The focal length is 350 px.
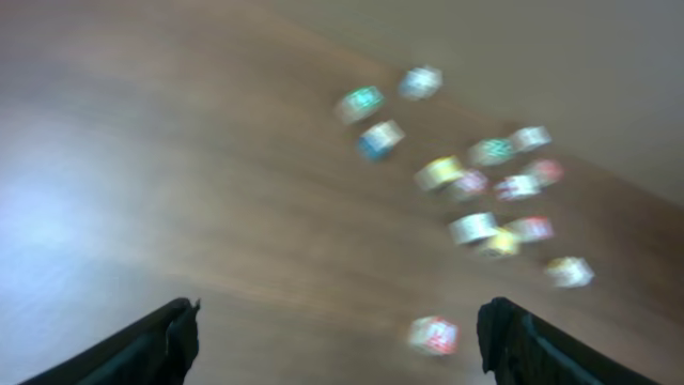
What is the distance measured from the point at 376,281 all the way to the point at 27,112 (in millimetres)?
391

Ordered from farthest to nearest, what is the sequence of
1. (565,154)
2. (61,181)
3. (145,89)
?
1. (565,154)
2. (145,89)
3. (61,181)

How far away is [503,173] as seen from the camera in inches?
21.49

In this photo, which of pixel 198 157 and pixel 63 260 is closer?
pixel 63 260

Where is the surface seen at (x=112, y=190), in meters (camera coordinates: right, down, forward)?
(-0.222, -0.002, 0.331)

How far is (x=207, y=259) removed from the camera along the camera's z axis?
1.112ft

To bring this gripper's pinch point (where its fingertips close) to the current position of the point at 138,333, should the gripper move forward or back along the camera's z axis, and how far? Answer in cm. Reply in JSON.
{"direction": "back", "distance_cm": 2.3}

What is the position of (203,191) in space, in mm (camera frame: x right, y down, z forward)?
(-147, -1, 363)

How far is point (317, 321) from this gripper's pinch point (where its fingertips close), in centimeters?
27.8

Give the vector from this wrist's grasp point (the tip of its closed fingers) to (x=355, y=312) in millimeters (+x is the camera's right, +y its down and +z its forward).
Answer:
(14, 94, 277)

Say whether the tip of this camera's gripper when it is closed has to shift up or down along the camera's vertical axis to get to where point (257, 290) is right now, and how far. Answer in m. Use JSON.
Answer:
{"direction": "down", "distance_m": 0.063}

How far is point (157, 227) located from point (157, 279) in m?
0.050

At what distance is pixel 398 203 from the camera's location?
0.449 metres

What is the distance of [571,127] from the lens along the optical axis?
57.8 cm

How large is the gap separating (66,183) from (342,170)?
283mm

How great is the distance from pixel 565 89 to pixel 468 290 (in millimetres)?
338

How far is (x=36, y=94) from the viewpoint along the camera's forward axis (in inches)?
13.38

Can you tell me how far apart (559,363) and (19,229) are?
1.282 feet

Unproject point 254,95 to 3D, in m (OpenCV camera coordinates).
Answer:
(-0.110, -0.122, 0.432)

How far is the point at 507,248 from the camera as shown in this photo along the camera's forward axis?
1.479 feet

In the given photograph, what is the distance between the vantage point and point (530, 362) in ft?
0.245

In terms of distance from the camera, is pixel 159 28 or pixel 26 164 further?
pixel 159 28

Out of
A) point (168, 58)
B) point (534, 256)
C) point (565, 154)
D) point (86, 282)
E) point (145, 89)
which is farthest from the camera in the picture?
point (565, 154)

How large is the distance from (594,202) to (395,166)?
1.311ft

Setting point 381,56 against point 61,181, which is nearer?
point 61,181

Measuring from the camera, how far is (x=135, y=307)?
0.302m

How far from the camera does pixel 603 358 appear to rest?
0.062 m
